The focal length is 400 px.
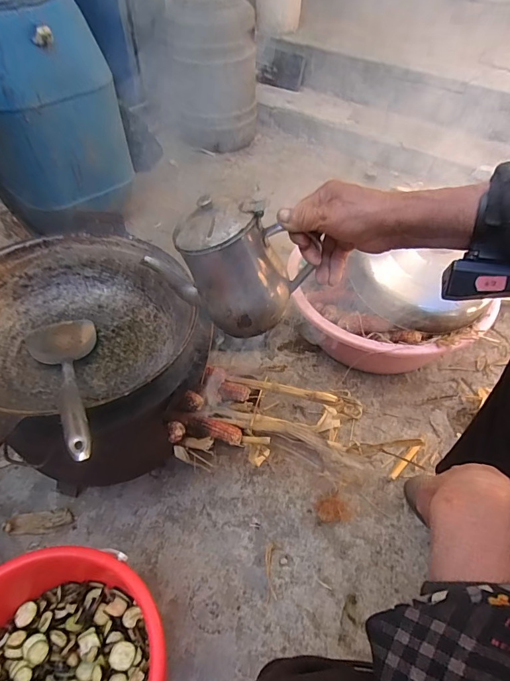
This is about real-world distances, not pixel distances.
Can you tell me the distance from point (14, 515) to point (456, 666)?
0.756m

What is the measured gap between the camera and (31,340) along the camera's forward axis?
23.90 inches

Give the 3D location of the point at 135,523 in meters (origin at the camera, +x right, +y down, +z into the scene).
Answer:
(-0.216, 0.332, 0.677)

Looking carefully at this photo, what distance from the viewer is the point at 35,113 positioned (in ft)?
3.227

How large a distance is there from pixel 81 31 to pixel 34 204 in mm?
405

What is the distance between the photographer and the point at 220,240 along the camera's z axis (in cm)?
38.8

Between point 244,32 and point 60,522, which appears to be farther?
point 244,32

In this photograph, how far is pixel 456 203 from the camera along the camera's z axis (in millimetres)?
343

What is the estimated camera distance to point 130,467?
0.559 m

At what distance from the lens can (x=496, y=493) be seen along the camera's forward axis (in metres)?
0.259

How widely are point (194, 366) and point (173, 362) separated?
0.055 meters

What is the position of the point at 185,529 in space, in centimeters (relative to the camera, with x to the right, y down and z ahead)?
(-12.5, 34.3, 67.2)

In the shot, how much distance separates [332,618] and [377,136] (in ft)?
5.283

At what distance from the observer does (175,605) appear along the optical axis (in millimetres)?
585

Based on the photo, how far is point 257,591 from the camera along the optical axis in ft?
1.970

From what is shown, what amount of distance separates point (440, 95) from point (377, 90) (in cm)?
24.8

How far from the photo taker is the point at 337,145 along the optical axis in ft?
5.520

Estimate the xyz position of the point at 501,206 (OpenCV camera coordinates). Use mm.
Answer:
(188, -98, 320)

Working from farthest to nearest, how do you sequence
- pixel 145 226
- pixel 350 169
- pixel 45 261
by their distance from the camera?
pixel 350 169
pixel 145 226
pixel 45 261

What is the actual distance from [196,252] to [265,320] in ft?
0.340

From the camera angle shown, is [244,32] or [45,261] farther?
[244,32]

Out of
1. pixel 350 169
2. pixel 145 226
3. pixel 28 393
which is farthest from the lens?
pixel 350 169

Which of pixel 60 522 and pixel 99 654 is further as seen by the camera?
pixel 60 522
